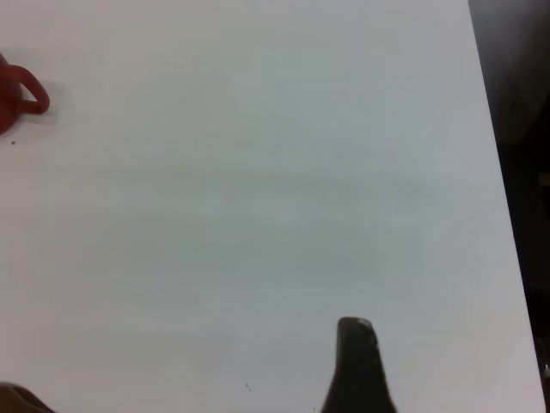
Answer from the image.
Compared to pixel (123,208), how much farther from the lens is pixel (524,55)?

~54.0 centimetres

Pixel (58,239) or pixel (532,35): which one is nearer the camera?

pixel (58,239)

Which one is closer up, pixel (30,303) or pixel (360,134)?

pixel (30,303)

